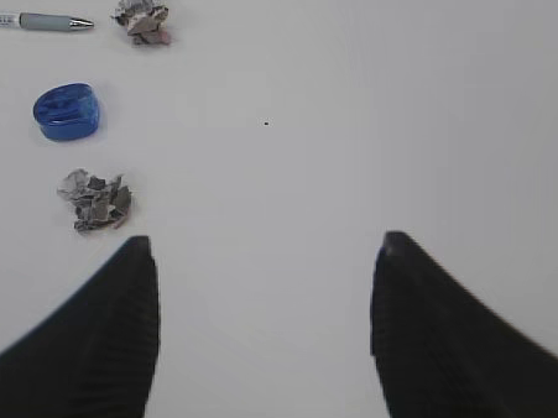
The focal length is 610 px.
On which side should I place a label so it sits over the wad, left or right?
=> left
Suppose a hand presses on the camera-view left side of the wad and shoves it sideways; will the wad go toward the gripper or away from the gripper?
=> toward the gripper
